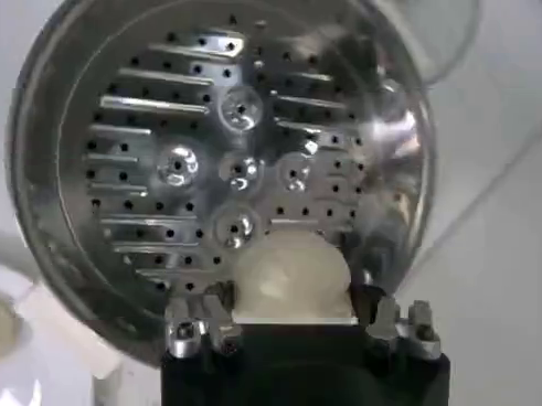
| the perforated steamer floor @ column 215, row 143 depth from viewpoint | 12.2 inches |
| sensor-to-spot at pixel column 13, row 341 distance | 16.1 inches |
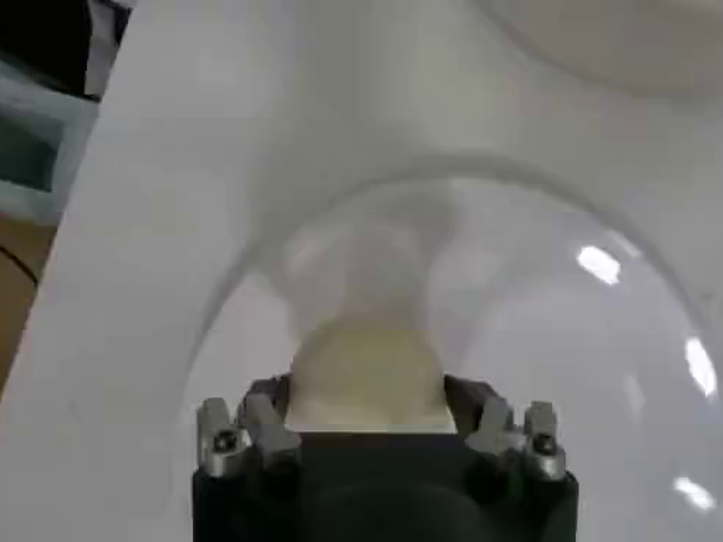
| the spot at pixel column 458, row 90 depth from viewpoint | 12.7 inches |
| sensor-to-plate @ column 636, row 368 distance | 12.0 inches |
